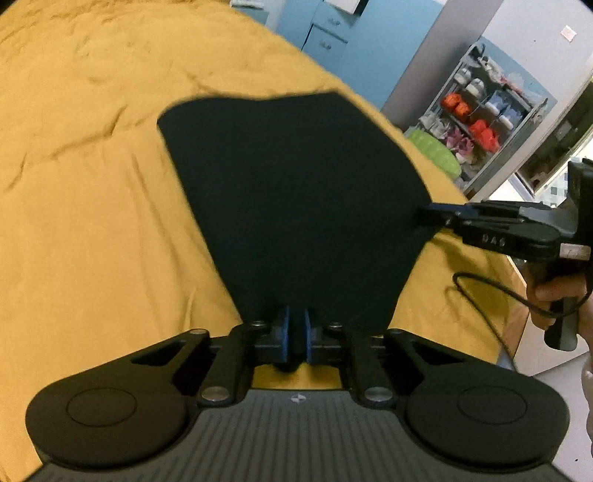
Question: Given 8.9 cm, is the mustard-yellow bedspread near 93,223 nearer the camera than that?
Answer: nope

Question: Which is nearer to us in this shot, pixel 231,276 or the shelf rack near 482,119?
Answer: pixel 231,276

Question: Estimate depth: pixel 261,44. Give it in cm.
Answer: 43.7 cm

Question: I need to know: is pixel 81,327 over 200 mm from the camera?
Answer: nope

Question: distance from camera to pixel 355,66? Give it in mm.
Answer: 1229 mm

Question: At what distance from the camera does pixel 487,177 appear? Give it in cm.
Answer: 120.0 cm

